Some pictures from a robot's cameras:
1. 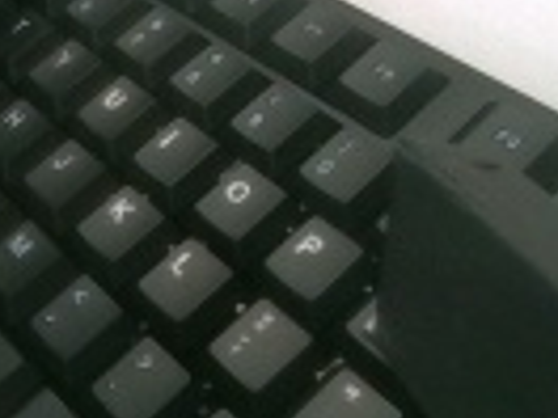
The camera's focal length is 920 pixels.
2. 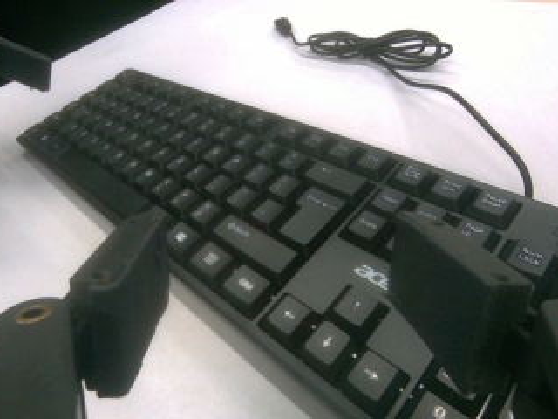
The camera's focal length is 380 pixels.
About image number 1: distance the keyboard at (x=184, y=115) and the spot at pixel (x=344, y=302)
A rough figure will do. About 2 inches apart.
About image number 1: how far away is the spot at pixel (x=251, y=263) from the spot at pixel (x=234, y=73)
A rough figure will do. approx 2 inches
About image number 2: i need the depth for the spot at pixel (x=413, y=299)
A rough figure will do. Estimated at 4 inches.
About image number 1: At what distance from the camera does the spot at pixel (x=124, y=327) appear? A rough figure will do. 7 inches or so.
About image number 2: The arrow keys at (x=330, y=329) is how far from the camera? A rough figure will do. It's 6 inches away.
